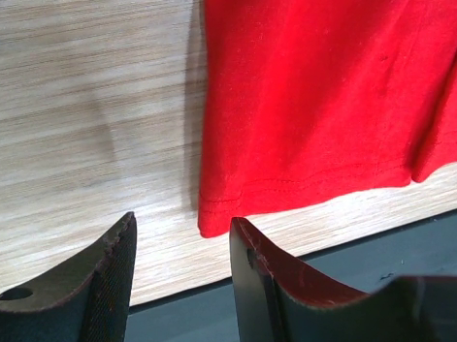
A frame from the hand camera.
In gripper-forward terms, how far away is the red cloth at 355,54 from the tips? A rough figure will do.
2 inches
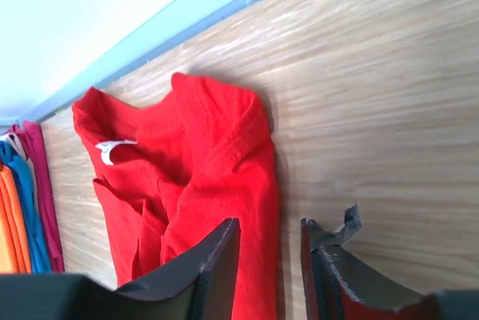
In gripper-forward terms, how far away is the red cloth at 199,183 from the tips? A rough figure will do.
1 inch
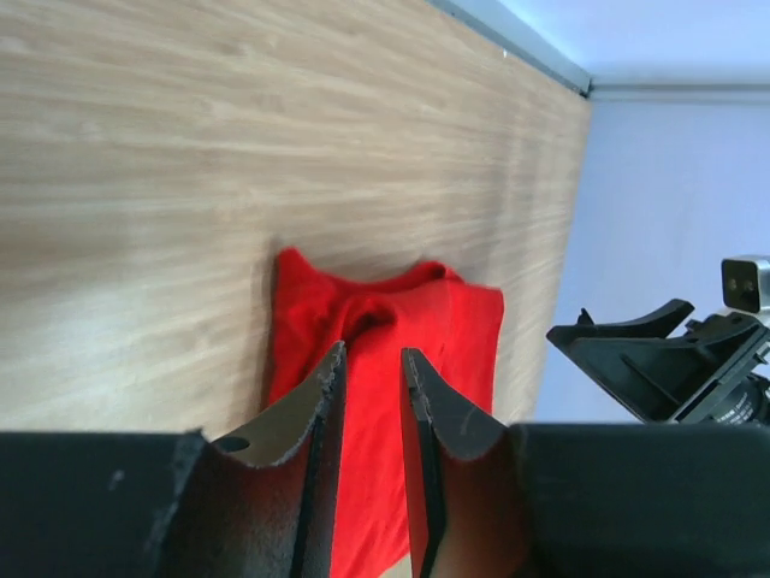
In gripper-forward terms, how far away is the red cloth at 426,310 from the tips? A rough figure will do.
3 inches
